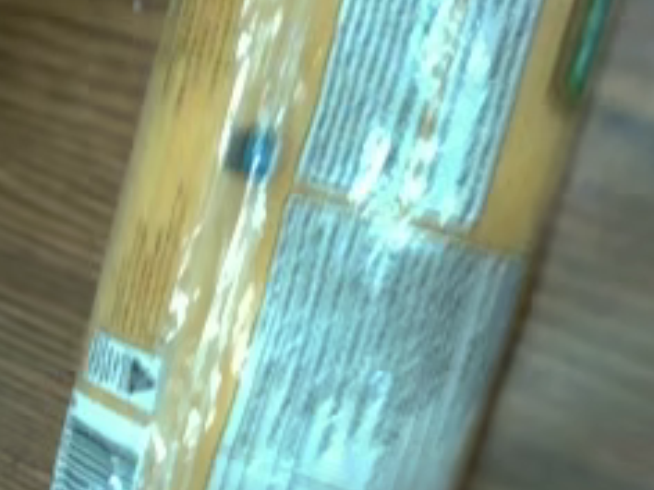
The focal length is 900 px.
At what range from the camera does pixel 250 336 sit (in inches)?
6.50

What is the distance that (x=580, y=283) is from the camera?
17.7 centimetres

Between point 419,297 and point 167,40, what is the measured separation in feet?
0.253

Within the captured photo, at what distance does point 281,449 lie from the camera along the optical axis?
16.2cm

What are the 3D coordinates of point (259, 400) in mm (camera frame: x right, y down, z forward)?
(-13, 29, 164)

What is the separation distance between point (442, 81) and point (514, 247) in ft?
0.104

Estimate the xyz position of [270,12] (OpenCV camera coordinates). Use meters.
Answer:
(-0.011, -0.041, 0.166)

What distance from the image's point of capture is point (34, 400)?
223mm

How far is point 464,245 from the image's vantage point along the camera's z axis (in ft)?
0.513

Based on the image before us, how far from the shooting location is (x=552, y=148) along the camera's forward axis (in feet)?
0.532

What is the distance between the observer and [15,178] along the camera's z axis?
0.752 feet

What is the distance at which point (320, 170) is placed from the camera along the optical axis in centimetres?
16.0

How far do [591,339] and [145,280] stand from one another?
0.088 metres

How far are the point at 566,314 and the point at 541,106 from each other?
0.043 m

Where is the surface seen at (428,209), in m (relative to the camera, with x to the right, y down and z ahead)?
(0.017, -0.006, 0.155)

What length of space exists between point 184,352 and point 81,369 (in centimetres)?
3.1

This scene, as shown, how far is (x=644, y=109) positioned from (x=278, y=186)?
7.0 cm

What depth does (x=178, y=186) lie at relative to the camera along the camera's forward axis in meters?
0.175
